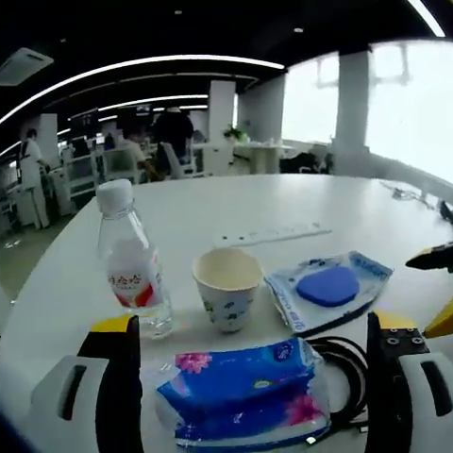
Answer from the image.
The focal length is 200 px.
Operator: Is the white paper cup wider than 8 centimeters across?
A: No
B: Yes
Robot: A: No
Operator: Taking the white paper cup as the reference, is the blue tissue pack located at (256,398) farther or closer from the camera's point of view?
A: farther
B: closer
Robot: B: closer
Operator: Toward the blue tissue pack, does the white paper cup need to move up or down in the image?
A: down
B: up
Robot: A: down
